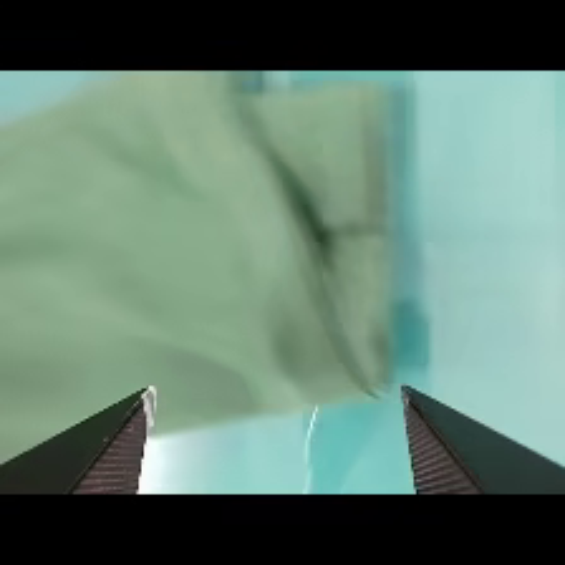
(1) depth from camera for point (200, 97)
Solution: 9.5 inches
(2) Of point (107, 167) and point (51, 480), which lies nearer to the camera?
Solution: Point (51, 480)
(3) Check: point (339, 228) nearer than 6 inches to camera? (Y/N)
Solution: N
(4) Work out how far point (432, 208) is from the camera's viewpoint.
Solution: 9.4 inches
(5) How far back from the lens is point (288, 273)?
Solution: 9.8 inches
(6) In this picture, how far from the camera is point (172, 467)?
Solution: 10.5 inches
